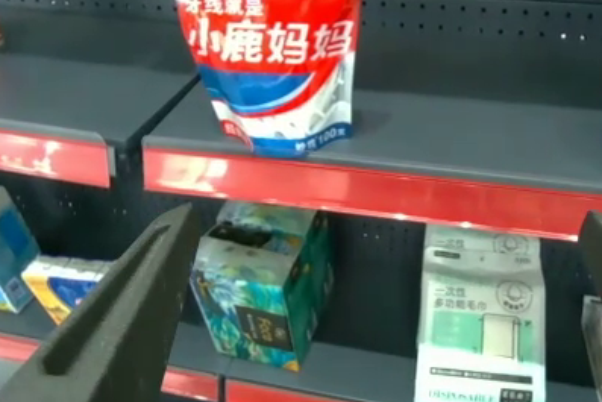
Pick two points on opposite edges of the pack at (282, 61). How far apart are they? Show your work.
Actual span ≈ 12.3 cm
Edge pixels: (196, 61), (354, 61)
Apparent span = 354 - 196 = 158 px
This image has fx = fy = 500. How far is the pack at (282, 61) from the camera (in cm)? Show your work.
Distance = focal length × actual span / apparent span = 500 × 12.3 / 158 = 38.9 cm
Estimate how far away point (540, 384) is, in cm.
63.8
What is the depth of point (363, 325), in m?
0.749
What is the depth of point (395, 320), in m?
0.758
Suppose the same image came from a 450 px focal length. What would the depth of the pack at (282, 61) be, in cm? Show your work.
Distance = focal length × actual span / apparent span = 450 × 12.3 / 158 = 35.0 cm
